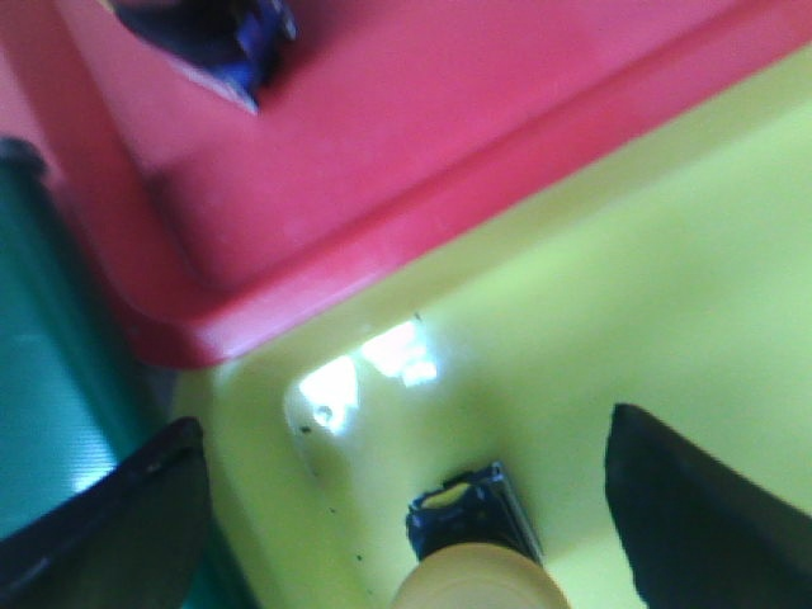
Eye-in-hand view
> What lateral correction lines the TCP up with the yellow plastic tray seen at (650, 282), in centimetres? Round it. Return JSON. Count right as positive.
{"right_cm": 7}
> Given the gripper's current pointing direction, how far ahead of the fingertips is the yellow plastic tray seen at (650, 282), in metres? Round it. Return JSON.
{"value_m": 0.09}
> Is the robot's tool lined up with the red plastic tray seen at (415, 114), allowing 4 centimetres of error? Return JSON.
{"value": false}
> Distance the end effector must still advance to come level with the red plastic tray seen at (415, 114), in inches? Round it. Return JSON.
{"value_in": 5}
